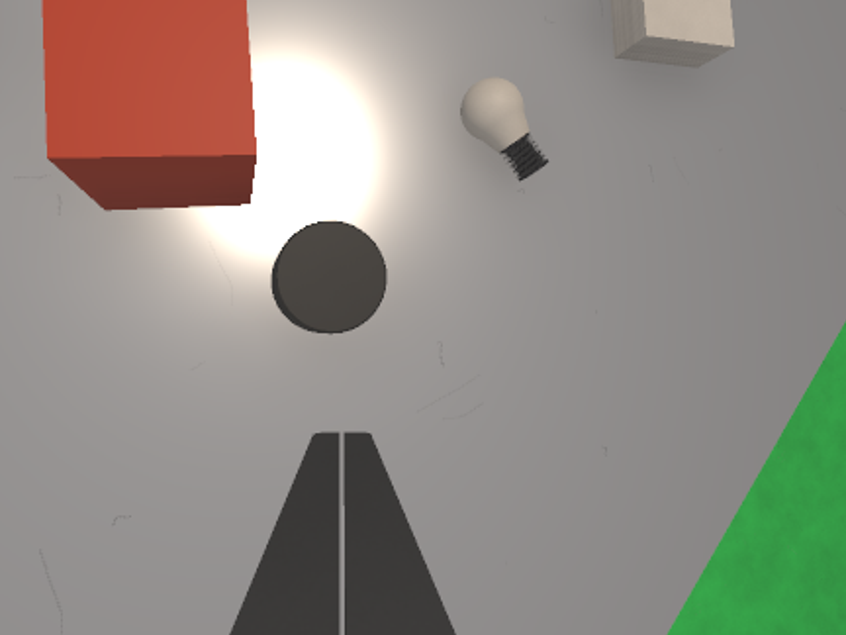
How long is a straight line from the fingertips to the bulb at [502, 124]? Report lengths in m. 0.181
The cylinder at [329, 277] sideways from the fingers: how far? Report lengths in m. Use signs: + is left. 0.005
Compute the distance along the gripper's forward axis from the finger tips to the block at [147, 57]. Report lengths in m. 0.082
To point my fingers straight at the block at [670, 10], up or down in my image? up
